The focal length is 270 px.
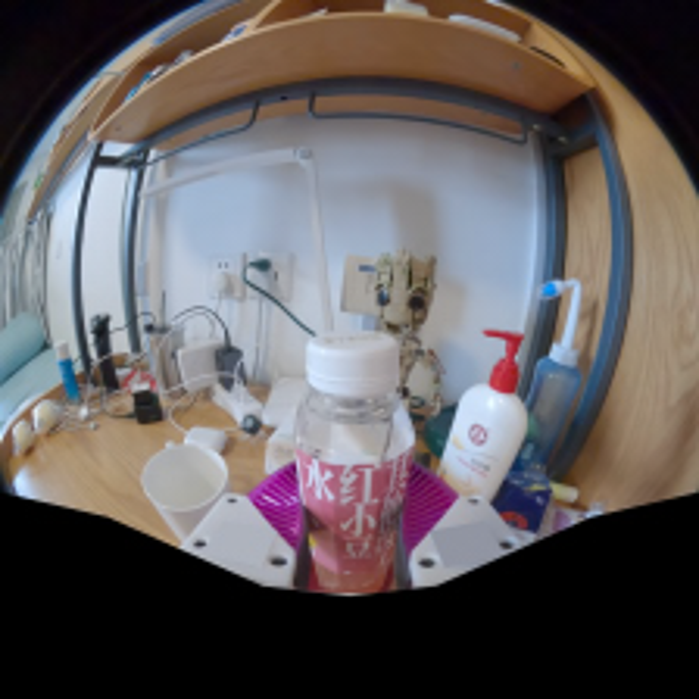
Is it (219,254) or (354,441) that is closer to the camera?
(354,441)

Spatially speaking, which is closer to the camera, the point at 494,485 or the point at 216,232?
the point at 494,485

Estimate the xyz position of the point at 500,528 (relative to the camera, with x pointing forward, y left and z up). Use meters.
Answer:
(0.069, -0.053, -0.064)

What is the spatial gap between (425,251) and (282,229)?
23.6 centimetres

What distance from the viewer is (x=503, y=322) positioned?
0.403m

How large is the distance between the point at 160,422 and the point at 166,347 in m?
0.121

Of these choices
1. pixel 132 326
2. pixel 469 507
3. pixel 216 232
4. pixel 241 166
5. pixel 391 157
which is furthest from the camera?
pixel 132 326

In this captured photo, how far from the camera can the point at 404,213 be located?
0.381 m

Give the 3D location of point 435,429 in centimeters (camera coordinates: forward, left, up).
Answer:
(34.1, -11.3, -10.7)

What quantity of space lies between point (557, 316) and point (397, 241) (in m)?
0.285

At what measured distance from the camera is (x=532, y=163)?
30.1 centimetres

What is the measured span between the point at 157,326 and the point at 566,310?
66.6cm

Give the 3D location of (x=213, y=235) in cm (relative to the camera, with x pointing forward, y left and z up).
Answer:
(43.5, 25.6, 21.2)

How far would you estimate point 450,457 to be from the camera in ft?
0.827

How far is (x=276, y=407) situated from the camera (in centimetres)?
38.4

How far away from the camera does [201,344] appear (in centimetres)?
38.6

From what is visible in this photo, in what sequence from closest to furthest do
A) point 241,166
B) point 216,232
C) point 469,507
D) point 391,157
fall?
point 469,507
point 241,166
point 391,157
point 216,232

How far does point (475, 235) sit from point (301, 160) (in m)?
0.284

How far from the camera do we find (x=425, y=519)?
3.41 inches

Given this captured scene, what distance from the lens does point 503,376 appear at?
20.3 centimetres

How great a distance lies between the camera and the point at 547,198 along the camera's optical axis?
0.294 m

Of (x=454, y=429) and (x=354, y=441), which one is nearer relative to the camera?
(x=354, y=441)

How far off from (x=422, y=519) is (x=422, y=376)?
0.348m
